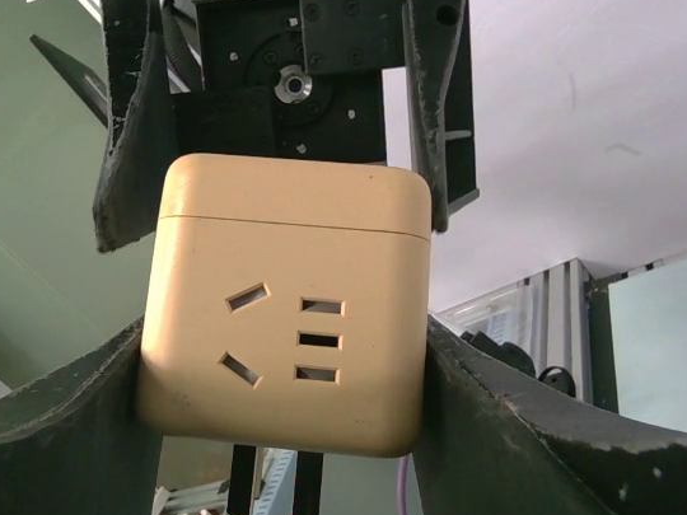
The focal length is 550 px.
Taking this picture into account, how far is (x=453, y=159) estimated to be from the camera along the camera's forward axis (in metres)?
0.20

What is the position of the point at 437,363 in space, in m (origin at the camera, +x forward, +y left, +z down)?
(0.109, -0.018, 0.020)

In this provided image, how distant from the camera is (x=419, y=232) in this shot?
11.0 centimetres

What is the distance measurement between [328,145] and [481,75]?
1.653ft

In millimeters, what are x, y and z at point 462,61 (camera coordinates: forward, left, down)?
(198, -41, -69)

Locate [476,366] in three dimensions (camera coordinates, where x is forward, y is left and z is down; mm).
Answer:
(100, -23, 19)

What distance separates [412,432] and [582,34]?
2.054ft

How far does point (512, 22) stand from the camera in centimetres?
62.4

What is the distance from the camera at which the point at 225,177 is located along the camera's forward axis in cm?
10.8

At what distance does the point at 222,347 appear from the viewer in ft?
0.34

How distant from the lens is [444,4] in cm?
18.1

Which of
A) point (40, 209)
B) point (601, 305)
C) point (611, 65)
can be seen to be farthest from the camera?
point (40, 209)

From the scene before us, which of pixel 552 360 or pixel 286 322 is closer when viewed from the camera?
pixel 286 322

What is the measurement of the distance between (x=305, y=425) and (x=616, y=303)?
65.7 cm

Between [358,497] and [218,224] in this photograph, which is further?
[358,497]

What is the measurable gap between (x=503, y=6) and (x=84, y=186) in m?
1.24

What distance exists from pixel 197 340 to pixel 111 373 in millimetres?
17

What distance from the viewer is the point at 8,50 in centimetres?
128.1

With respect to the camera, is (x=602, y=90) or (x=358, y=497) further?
(x=358, y=497)

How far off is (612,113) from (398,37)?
1.777ft

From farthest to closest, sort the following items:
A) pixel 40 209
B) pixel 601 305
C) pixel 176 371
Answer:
pixel 40 209 > pixel 601 305 > pixel 176 371

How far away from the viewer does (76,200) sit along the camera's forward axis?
149.0 centimetres

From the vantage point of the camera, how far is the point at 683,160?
0.67 metres
